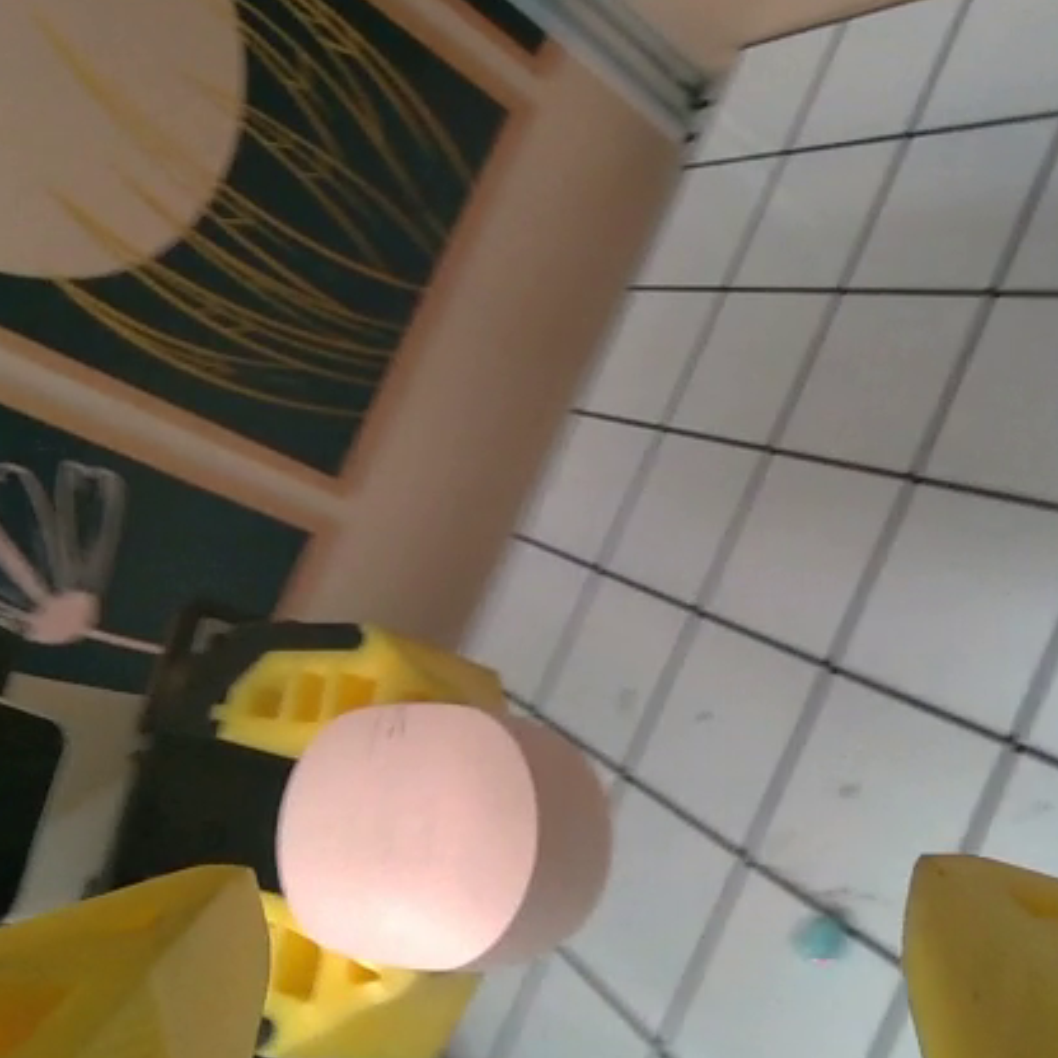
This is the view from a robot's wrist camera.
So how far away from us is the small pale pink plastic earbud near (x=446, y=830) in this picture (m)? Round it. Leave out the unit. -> 0.15
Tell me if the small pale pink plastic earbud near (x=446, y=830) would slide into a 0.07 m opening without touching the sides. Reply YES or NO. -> YES
